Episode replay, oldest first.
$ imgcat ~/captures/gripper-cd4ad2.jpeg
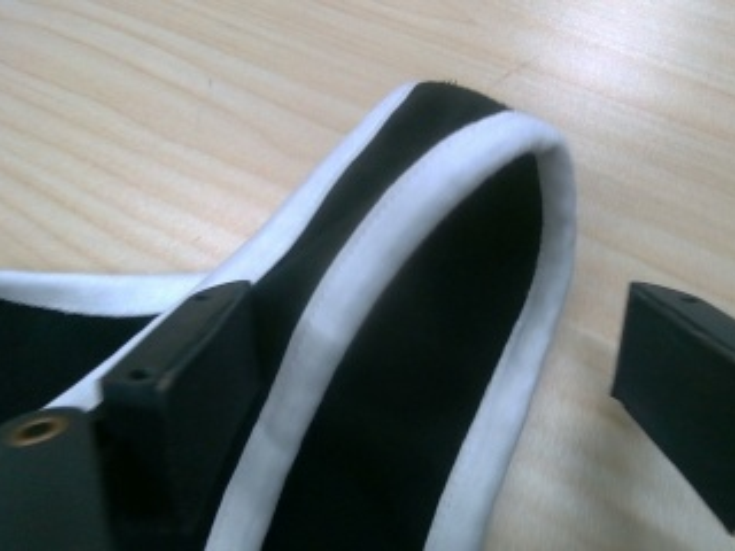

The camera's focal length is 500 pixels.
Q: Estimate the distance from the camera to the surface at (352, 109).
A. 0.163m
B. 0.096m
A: A
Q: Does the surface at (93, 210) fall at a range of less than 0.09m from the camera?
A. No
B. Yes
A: A
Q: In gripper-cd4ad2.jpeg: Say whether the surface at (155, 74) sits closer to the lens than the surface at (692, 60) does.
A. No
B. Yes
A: A
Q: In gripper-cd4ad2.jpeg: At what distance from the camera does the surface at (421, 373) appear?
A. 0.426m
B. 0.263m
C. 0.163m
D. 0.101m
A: D
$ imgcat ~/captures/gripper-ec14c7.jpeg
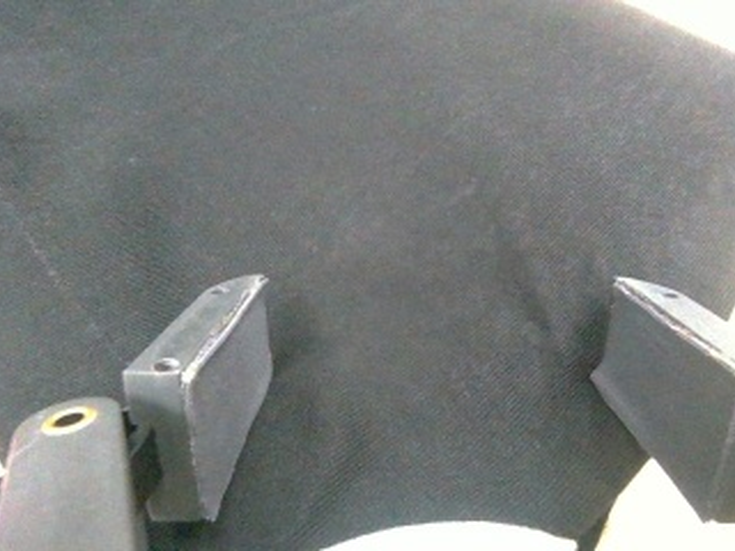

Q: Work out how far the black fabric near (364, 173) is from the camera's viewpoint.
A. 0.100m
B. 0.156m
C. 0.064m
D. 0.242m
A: B
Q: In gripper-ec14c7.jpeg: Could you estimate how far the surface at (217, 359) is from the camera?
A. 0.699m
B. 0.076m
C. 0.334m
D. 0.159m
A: B
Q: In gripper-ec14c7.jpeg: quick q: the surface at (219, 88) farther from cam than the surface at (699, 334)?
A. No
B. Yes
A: B
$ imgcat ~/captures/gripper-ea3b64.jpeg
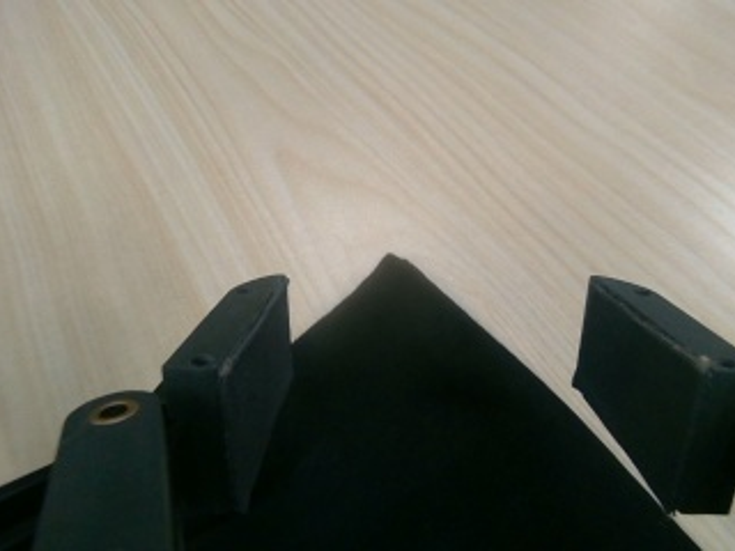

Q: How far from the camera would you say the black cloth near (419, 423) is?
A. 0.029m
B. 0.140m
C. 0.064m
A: B
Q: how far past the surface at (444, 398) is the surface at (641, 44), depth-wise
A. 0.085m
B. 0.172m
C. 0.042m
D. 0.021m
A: A
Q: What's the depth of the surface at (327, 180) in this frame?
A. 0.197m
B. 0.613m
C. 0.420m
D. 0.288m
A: A
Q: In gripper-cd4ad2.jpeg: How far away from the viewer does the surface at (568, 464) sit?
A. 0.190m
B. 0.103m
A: B
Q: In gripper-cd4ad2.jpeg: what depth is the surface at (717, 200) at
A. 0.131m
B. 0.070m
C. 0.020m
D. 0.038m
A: A
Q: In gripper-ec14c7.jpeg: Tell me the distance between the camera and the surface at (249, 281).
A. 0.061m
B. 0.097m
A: B
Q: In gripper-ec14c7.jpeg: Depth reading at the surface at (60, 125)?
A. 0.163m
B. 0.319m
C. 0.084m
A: A
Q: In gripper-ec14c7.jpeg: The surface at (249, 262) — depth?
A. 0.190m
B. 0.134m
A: B
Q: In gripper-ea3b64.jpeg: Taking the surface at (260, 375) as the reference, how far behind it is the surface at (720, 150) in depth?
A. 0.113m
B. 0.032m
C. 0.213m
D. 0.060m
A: A
